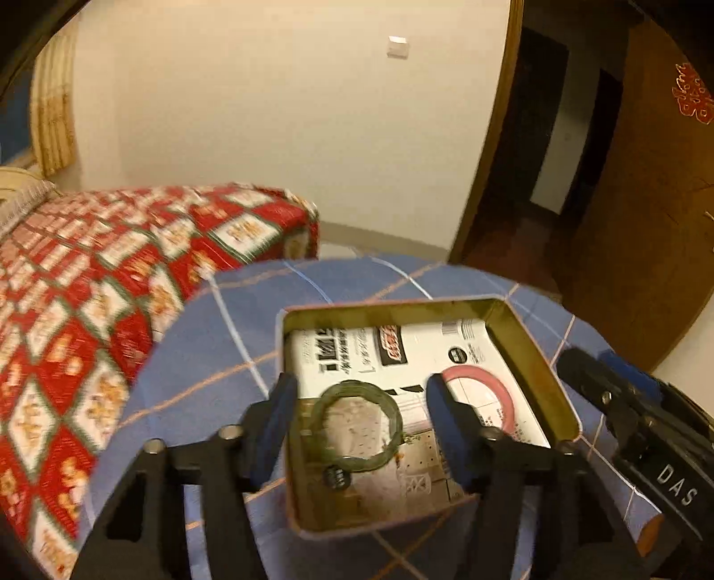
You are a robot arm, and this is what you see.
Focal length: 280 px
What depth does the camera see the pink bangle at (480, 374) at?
approximately 217 mm
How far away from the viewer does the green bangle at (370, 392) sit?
approximately 190 mm
